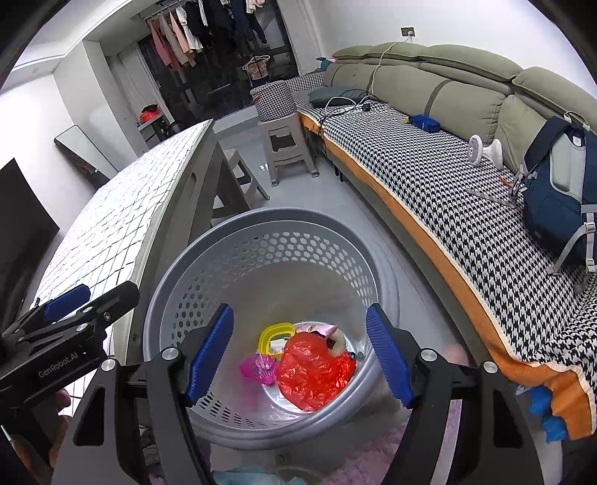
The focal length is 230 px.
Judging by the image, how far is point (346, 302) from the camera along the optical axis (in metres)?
0.306

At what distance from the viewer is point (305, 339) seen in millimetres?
315

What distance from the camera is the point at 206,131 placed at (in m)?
0.693

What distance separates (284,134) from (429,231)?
124.7 cm

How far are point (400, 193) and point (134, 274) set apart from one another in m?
0.731

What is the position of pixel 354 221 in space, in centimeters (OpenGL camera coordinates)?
(30.2, 18.4, -123.4)

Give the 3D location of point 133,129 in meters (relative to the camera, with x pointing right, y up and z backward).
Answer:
(-1.874, 1.419, -1.780)

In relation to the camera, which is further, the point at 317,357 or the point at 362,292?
the point at 317,357

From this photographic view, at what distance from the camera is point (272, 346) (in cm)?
40.4

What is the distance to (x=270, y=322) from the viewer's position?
0.415 meters

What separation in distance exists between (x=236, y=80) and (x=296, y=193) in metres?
2.672

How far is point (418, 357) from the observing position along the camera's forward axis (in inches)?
2.73

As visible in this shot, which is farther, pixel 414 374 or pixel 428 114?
pixel 428 114

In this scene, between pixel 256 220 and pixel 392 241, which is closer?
pixel 256 220

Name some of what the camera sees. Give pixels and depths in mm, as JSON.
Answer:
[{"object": "crumpled red plastic bag", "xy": [313, 369], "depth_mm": 292}, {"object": "yellow lid", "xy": [274, 335], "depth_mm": 416}]

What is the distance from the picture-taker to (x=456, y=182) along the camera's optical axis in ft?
1.962

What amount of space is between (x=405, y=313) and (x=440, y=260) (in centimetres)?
32.7

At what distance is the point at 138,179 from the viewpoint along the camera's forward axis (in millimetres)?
557
